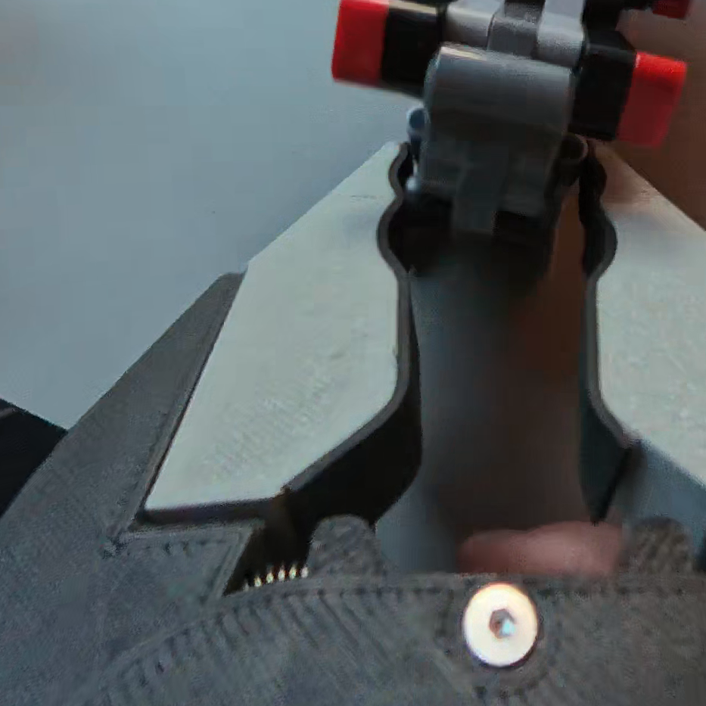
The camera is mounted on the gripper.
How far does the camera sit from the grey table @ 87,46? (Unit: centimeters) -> Depth: 19.6 cm.
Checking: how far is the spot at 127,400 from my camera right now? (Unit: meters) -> Its depth is about 0.085 m.
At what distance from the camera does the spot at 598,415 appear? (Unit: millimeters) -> It's roughly 71 mm from the lens.
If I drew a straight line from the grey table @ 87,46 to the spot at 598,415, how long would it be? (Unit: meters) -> Roughly 0.196 m.
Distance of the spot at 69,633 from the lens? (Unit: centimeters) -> The camera is 6.7 cm from the spot at 69,633.
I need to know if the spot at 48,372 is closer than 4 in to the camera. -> No.
